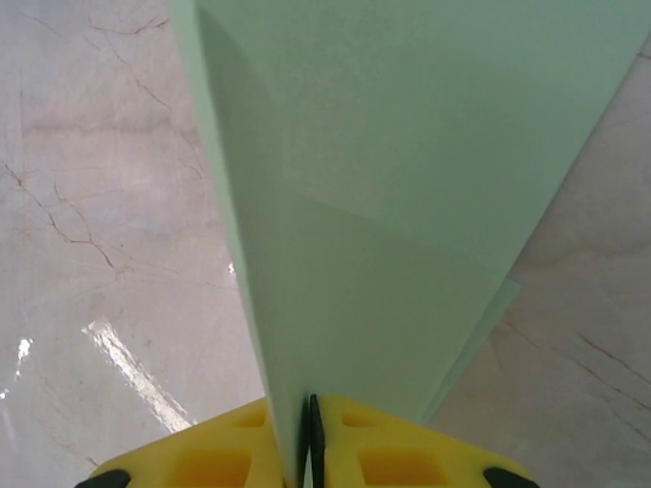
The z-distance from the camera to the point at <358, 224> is 0.096 metres.
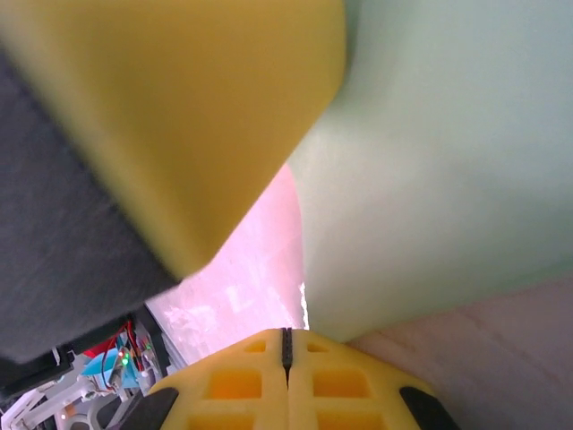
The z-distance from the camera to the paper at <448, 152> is 0.047 metres.
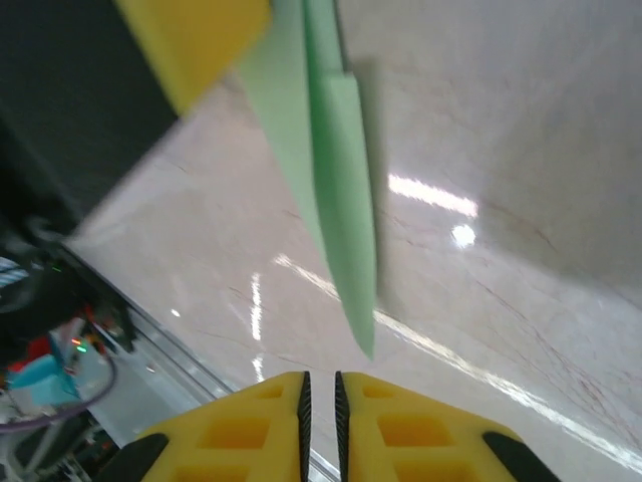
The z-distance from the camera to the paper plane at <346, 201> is 0.135 metres.
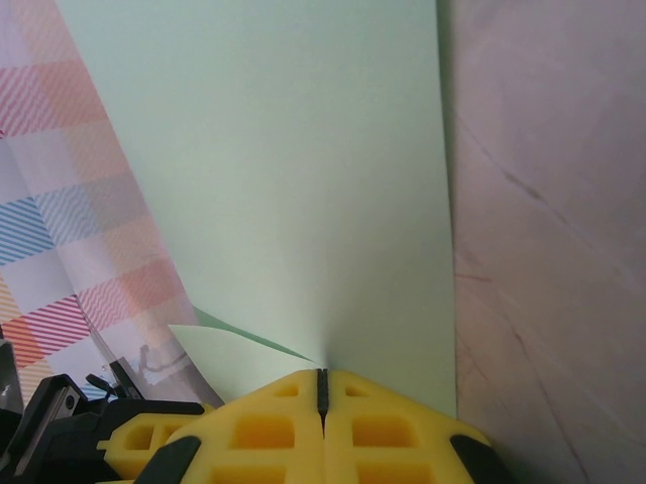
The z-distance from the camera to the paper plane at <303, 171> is 0.074 metres.
